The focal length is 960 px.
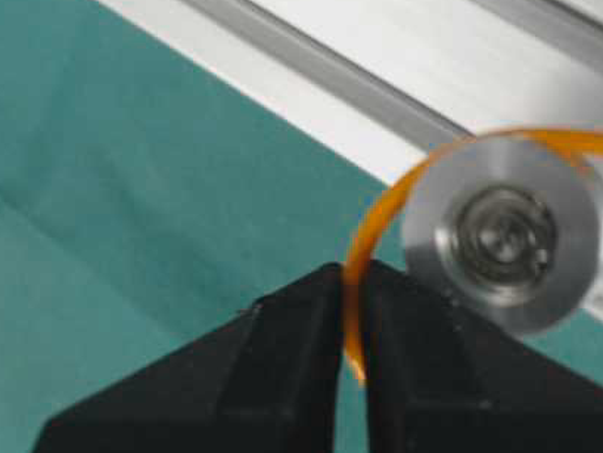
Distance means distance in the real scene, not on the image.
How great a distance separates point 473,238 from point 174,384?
0.237ft

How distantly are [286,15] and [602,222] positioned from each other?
0.098 meters

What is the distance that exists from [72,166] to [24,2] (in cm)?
4.8

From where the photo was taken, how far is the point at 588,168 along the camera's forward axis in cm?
15.0

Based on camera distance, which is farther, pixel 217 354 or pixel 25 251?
pixel 25 251

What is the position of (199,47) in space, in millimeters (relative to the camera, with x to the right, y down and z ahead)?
(-23, -41, 225)

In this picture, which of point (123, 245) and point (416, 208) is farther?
point (123, 245)

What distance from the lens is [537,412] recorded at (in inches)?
3.28

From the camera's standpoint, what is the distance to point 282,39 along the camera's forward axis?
0.219 meters

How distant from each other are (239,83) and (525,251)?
0.095 metres

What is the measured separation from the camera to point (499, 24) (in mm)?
192

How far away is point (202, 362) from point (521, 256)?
0.066 m

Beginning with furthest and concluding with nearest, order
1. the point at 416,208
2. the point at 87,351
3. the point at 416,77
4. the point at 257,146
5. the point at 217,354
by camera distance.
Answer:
1. the point at 87,351
2. the point at 257,146
3. the point at 416,77
4. the point at 416,208
5. the point at 217,354

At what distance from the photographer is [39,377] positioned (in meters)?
0.302

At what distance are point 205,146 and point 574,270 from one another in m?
0.133

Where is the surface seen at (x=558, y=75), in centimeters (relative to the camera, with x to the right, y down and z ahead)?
(5.0, -3.0, 18.7)

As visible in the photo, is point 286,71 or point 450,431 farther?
point 286,71

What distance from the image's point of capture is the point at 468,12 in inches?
7.67

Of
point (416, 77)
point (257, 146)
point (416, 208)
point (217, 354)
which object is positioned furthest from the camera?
point (257, 146)

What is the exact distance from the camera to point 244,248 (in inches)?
10.02

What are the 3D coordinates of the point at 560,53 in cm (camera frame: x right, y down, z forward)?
(5.1, -3.4, 18.6)

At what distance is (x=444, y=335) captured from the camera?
11.1 centimetres

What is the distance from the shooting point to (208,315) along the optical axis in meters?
0.265
